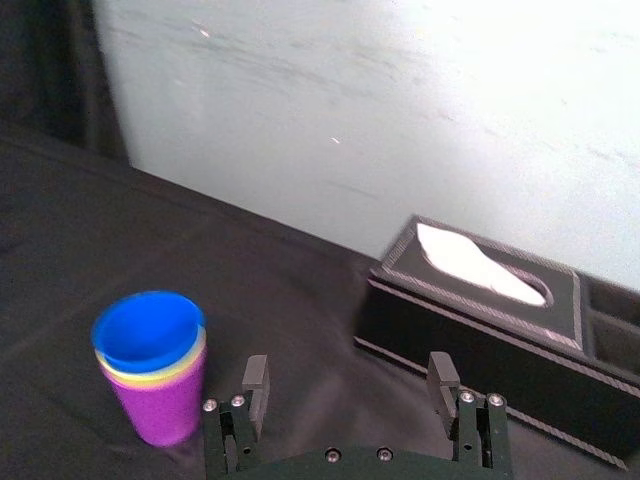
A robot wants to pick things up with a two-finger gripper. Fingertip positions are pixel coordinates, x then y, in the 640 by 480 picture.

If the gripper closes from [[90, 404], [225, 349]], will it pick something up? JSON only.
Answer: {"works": true}

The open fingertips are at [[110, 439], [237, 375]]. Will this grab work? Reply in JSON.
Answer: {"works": false, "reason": "slips"}

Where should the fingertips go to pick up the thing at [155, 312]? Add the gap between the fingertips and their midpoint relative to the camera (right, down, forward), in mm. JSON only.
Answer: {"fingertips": [[84, 375], [219, 338]], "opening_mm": 87, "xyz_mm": [-114, 75, 267]}

